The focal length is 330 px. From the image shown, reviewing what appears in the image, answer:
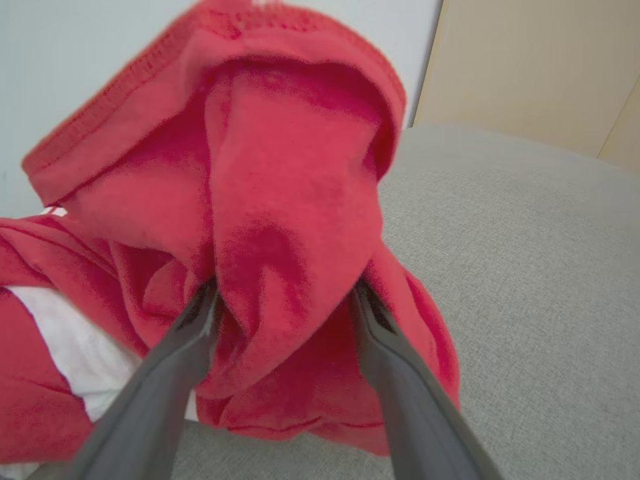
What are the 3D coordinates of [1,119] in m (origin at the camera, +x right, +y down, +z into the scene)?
(-0.389, -0.150, 0.360)

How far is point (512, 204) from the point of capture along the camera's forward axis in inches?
14.07

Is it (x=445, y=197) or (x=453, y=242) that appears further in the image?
(x=445, y=197)

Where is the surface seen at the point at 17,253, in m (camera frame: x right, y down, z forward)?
(-0.120, 0.005, 0.116)

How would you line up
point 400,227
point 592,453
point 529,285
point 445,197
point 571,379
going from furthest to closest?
point 445,197
point 400,227
point 529,285
point 571,379
point 592,453

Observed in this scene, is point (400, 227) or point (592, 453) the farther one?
point (400, 227)

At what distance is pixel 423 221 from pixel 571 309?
130 millimetres

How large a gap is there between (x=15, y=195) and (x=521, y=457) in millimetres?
587

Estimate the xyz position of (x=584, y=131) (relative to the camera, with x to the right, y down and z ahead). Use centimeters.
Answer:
(60.2, -24.8, 79.0)

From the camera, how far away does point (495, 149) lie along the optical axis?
52.8 centimetres

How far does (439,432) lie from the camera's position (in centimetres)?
6.0

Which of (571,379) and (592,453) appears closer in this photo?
(592,453)

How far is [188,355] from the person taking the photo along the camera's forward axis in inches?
2.92

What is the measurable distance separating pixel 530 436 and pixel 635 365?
102 millimetres

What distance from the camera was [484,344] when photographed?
19.4 cm

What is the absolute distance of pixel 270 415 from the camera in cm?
11.7

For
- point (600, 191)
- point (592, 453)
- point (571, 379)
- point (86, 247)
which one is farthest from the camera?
point (600, 191)

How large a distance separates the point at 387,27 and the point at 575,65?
424mm

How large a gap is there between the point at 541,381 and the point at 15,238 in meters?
0.259

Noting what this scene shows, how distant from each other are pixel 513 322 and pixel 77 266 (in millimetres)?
242

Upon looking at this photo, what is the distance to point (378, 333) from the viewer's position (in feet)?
0.271

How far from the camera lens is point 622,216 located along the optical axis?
36.5 cm

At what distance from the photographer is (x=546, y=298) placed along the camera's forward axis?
235mm
